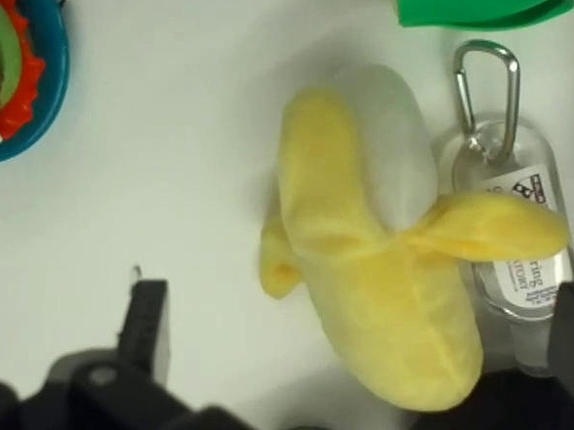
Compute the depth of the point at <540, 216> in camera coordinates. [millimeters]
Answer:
Looks like 247 mm.
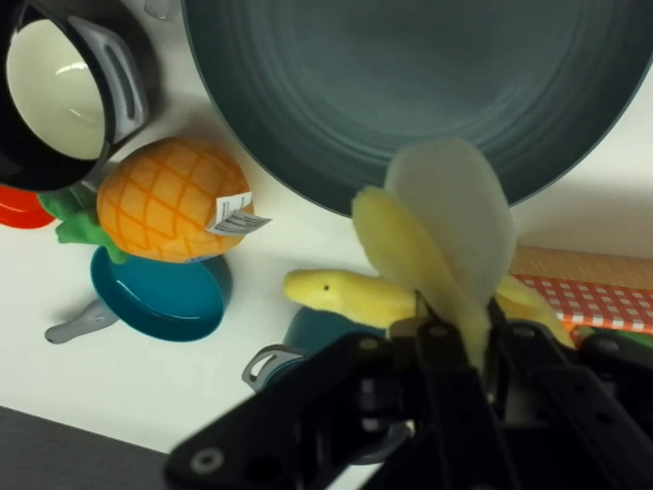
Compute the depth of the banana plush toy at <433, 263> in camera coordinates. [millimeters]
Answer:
Looks like 135 mm.
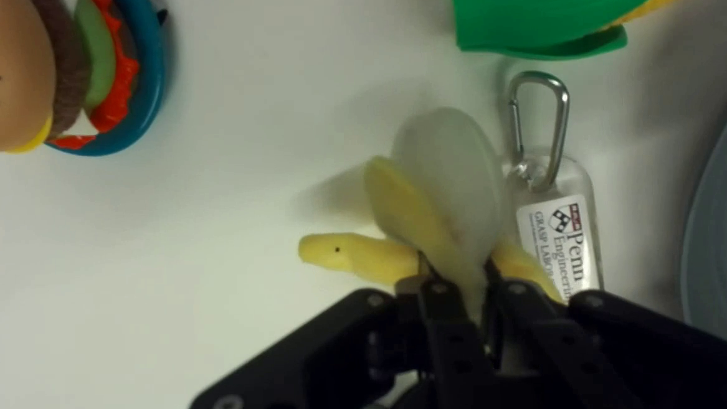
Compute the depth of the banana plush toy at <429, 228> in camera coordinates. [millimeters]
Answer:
Looks like 146 mm.
